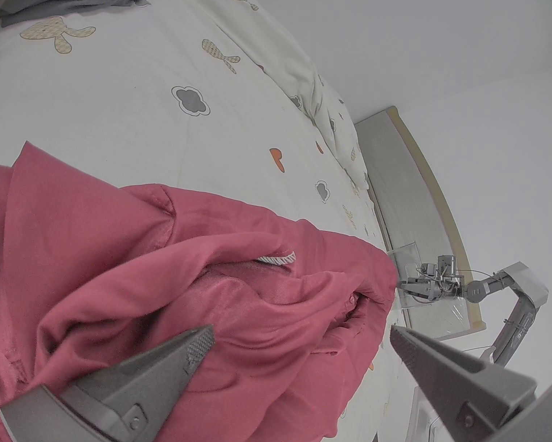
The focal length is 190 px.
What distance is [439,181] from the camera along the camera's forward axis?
91.6 centimetres

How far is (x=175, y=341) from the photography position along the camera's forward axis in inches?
2.56

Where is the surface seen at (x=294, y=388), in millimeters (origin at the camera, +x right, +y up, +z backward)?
(9, -102, -88)

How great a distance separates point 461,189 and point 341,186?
38.77 inches

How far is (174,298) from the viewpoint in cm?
7.9

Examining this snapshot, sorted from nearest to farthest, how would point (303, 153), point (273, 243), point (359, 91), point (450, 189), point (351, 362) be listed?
point (273, 243), point (351, 362), point (303, 153), point (450, 189), point (359, 91)

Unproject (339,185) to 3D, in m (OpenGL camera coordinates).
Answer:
(0.181, 0.105, -0.521)

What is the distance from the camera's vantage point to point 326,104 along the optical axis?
511mm

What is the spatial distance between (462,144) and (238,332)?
1.578 m

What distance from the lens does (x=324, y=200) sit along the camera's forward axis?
0.372 metres

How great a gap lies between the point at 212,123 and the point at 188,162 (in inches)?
2.78

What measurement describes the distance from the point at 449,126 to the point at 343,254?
1486mm

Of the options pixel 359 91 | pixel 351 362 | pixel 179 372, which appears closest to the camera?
pixel 179 372

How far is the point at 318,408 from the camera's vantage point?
0.275ft

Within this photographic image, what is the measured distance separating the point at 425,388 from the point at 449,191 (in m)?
1.320

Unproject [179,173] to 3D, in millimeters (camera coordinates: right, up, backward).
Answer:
(-77, 38, -142)

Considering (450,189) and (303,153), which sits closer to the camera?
(303,153)

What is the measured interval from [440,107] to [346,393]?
1774 mm

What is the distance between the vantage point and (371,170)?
1116mm

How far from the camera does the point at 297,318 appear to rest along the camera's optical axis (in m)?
0.106

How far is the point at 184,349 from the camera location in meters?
0.064

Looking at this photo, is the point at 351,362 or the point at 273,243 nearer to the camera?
the point at 273,243
